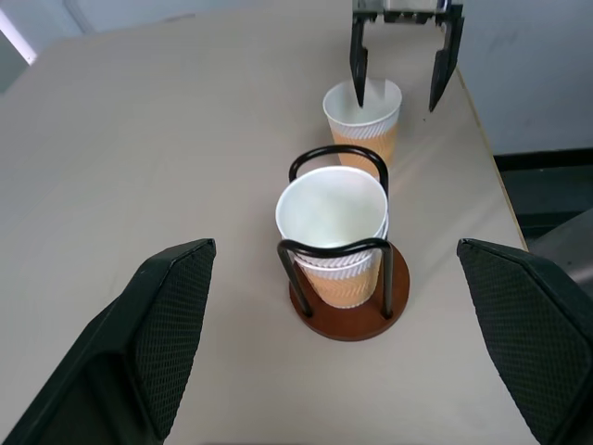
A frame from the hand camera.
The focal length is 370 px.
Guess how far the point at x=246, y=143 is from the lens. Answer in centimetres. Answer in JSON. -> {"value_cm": 46.2}
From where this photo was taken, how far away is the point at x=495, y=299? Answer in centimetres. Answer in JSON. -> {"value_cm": 8.6}
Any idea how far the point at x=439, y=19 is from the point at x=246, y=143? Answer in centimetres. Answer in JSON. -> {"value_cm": 25.1}
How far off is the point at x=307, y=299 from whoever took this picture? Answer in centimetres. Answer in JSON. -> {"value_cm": 30.4}
